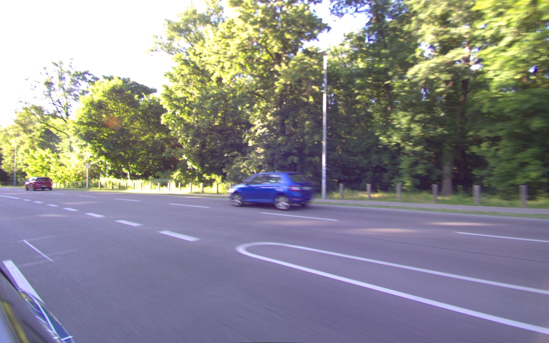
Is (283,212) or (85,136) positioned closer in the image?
(283,212)

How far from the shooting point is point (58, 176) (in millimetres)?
46463

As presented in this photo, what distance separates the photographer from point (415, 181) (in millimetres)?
17097

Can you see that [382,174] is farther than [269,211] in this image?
Yes

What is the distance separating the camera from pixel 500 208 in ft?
35.7

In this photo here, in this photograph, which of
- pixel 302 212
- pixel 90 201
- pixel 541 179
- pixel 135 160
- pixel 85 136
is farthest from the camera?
pixel 135 160

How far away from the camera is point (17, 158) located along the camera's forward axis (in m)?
58.7

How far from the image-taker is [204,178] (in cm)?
2796

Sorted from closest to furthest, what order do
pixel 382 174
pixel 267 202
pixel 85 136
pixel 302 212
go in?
pixel 302 212 < pixel 267 202 < pixel 382 174 < pixel 85 136

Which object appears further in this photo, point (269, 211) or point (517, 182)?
point (517, 182)

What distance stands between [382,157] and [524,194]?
821 centimetres

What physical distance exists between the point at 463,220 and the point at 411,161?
9.92 m

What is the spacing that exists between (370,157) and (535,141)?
329 inches

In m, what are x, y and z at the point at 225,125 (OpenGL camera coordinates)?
(-4.99, 4.84, -31.52)

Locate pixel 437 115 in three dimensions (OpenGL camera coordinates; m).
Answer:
(10.17, 3.27, -17.32)

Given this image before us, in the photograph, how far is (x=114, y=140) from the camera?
31.7 metres

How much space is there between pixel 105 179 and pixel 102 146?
6.21m

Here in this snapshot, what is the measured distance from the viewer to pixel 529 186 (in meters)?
14.6

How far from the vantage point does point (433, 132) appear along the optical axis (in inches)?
650

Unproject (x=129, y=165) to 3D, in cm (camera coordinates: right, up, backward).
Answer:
(-1722, 60, -3492)

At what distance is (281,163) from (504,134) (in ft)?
43.4

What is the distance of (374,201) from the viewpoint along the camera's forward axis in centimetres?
1476

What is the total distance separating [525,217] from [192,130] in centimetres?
2348
